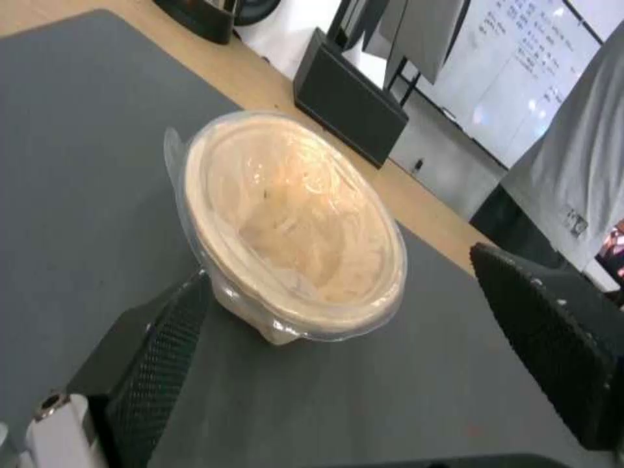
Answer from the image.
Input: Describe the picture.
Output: A pale bowl wrapped in clear plastic sits on a dark grey mat between two black gripper fingers, with a whiteboard and a person in a grey top in the background.
Input: Depth-wise, the dark grey mat seen at column 78, row 130 or the spot at column 511, row 61: which comes first?
Output: the dark grey mat seen at column 78, row 130
Input: I want to know how far the spot at column 255, row 436 is from the camera. Answer in centimeters.
Output: 18.8 centimeters
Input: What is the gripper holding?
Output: It doesn't appear to be holding anything; its fingers are open.
Input: How far does the bowl seen at column 292, row 225 lie from the point of view of this shot (centimeters)?
Output: 27.5 centimeters
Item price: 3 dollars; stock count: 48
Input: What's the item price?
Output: 3 dollars
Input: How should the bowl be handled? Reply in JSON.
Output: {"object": "plastic-wrapped bowl", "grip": "gentle, around the sides", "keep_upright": true, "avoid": "snagging or tearing the clear plastic"}
